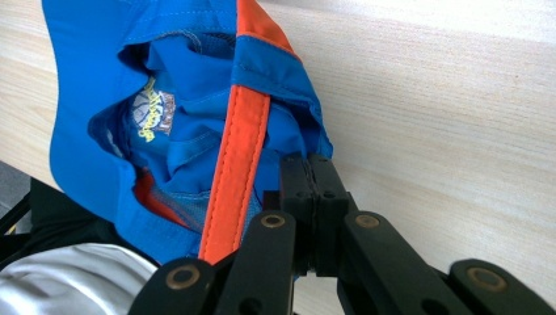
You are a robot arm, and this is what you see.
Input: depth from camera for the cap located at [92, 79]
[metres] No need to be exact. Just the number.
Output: 0.21
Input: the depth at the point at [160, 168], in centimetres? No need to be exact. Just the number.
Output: 21
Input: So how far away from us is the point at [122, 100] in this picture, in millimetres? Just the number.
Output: 209
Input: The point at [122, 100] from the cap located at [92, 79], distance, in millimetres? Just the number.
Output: 31
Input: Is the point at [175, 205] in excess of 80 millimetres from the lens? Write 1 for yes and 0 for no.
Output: 1
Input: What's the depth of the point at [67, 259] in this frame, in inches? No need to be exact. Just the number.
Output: 13
